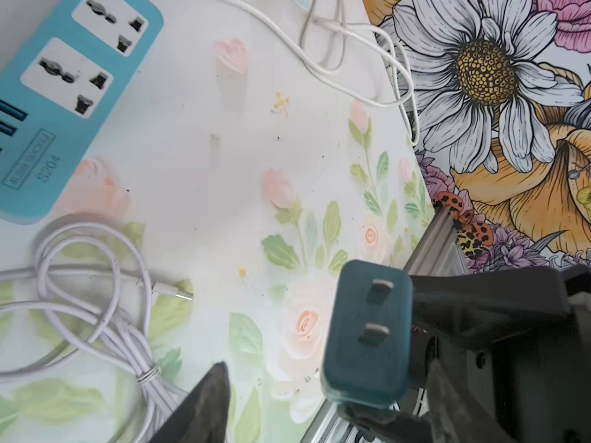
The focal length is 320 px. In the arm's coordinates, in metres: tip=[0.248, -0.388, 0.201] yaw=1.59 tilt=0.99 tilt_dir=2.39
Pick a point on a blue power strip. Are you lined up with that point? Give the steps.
Blue power strip: pixel (3, 163)
Spot straight below the gripper: (321, 377)
Error right in the picture ≈ -0.078 m
Error up in the picture ≈ 0.082 m
Picture right, in the arm's axes = (cos(yaw), sin(yaw)) = (cos(1.59), sin(1.59)) = (-0.019, 1.000)
Picture up, in the arm's axes = (-sin(yaw), cos(yaw)) = (-1.000, -0.019)
Move = error right × picture right + error up × picture up = -0.078 × (-0.019, 1.000) + 0.082 × (-1.000, -0.019) = (-0.081, -0.080) m
New position = tip + move = (0.248, -0.388) + (-0.081, -0.080) = (0.167, -0.468) m
Distance to move = √((-0.081)² + (-0.080)²) = 0.114 m
Lined up (within 0.02 m)? 0.114 ≥ 0.02, so no
